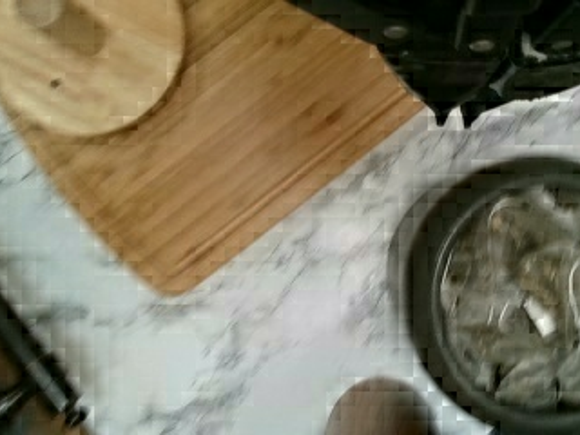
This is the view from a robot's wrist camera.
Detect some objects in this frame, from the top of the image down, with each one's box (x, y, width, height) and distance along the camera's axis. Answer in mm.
- wooden cutting board: [5, 0, 417, 294]; 435 mm
- tea bag: [442, 219, 89, 113]; 317 mm
- tea bag: [495, 353, 63, 57]; 310 mm
- brown round object: [326, 377, 109, 58]; 394 mm

